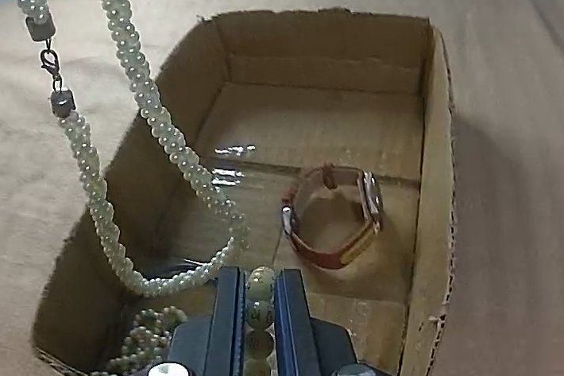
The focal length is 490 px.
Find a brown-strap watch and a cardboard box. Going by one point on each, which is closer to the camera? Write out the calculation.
Brown-strap watch: at (333, 178), depth ≈ 28.7 cm
Cardboard box: at (271, 96), depth ≈ 36.1 cm
Depths: 28.7 < 36.1
Closer: brown-strap watch
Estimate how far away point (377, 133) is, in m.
0.318
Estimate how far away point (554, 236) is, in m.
0.245
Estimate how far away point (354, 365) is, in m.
0.081
